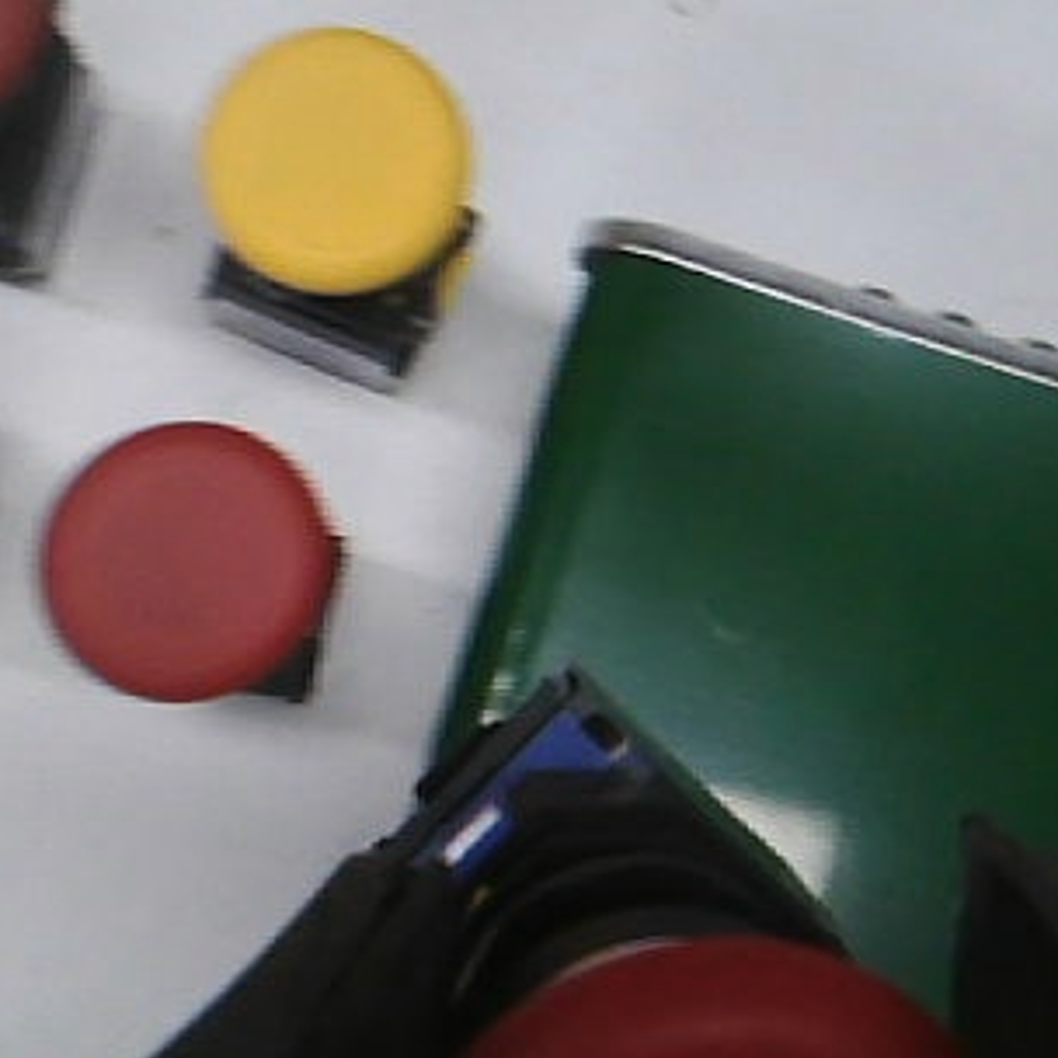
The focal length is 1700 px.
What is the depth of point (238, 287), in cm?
27.6
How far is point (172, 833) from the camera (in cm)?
29.6
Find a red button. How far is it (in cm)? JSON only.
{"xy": [193, 551], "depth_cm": 22.9}
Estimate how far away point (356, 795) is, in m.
0.302
